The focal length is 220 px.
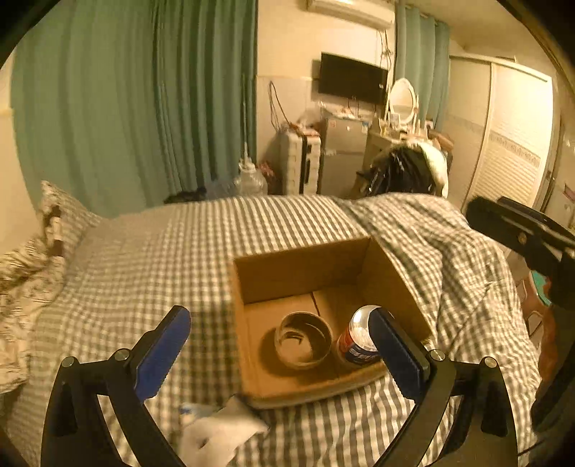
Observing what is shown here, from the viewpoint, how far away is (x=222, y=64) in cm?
144.5

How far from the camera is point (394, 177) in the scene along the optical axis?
116.7 centimetres

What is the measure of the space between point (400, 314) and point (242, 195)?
1437mm

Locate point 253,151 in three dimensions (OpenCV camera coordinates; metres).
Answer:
(-0.254, -0.920, 2.005)

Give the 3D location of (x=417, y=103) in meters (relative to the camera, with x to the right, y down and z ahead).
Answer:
(1.508, -1.545, 1.686)

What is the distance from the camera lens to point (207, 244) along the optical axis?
0.459 meters

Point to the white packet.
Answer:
(219,433)

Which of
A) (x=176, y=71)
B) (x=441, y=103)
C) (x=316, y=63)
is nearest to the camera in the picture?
(x=176, y=71)

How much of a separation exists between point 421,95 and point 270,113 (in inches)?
68.27

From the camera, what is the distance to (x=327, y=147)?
1.673 metres

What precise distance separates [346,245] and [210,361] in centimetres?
26.9

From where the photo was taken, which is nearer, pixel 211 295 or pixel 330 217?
pixel 211 295

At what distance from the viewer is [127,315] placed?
0.315 m

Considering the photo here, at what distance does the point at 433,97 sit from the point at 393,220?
8.261 feet

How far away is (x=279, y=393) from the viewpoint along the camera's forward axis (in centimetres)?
16.5

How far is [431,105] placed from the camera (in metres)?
1.734

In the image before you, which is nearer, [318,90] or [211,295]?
[211,295]

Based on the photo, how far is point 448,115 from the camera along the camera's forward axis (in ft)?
5.649
